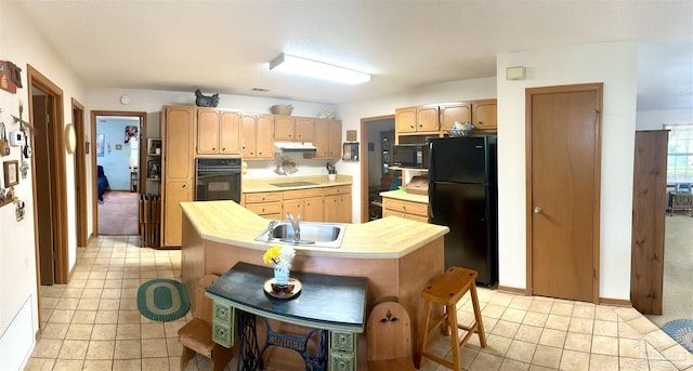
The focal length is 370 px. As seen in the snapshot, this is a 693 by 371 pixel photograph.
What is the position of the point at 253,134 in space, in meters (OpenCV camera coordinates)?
(-1.36, -0.75, 5.43)

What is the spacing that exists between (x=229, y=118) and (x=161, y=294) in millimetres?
2585

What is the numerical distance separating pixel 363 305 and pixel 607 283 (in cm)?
258

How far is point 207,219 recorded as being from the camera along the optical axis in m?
3.00

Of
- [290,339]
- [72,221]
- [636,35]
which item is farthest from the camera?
[72,221]

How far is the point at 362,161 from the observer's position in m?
6.13

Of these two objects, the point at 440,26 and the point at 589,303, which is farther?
the point at 589,303

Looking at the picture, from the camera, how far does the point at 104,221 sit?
6.67m

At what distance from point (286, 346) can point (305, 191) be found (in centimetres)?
381

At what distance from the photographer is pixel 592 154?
3.12 m

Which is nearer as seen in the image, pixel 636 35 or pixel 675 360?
pixel 675 360

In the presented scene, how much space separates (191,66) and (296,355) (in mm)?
3036

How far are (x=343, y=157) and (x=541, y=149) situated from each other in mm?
3629

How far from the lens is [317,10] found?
2.34 m

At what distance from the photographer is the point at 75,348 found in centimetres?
249

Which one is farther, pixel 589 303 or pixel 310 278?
pixel 589 303

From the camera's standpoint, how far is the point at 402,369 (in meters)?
2.06

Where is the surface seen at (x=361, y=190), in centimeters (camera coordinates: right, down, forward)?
(24, 9, 616)

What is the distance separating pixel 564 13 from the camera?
2.41 meters

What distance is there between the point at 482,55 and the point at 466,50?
28 cm

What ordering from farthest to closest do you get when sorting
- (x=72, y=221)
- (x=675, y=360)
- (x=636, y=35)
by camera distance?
(x=72, y=221), (x=636, y=35), (x=675, y=360)

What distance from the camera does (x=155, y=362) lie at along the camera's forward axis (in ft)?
7.74

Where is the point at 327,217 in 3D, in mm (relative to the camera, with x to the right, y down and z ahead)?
(-310, 531, 6051)
